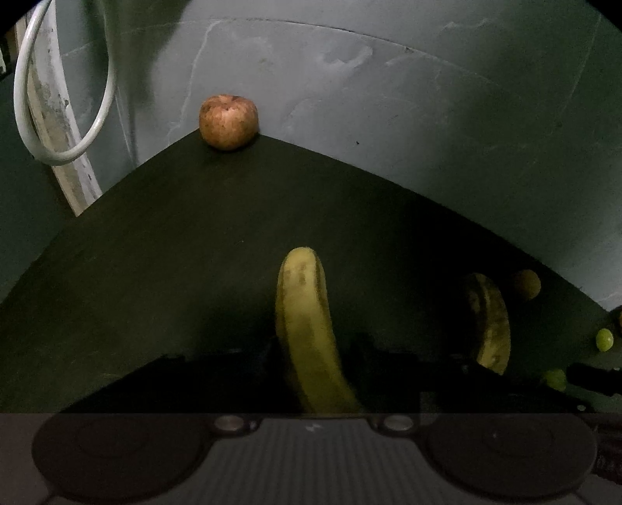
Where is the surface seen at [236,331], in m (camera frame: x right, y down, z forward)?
(-0.049, 0.039, 0.173)

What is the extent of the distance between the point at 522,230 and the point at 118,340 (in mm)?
377

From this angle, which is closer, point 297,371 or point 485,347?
point 297,371

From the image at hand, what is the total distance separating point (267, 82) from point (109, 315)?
271 mm

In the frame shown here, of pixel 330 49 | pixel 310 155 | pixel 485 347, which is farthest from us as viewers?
pixel 310 155

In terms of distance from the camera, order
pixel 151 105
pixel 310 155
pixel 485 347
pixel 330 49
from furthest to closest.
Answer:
pixel 151 105 > pixel 310 155 > pixel 330 49 > pixel 485 347

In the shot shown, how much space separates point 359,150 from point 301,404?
25.1cm

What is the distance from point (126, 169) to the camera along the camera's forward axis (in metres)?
0.477

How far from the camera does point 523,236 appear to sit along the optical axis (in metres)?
0.256

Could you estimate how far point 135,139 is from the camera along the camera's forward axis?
42.4 cm

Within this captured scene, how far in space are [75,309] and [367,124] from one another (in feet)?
0.998

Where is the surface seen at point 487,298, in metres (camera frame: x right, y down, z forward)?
(0.121, 0.022, 0.176)

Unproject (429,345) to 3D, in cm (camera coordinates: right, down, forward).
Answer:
(7.9, 5.4, 18.4)

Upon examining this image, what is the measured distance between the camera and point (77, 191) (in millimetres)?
400

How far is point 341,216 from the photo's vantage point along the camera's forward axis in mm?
246

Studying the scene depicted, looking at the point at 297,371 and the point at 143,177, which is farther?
the point at 143,177

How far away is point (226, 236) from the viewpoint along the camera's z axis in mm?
216

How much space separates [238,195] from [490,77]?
0.248 metres

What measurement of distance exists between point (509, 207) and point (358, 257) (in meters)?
0.178

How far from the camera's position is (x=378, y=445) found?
0.048 m

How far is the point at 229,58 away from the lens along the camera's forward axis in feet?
0.827

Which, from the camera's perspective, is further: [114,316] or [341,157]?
[341,157]

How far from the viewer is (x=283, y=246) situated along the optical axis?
21.8cm
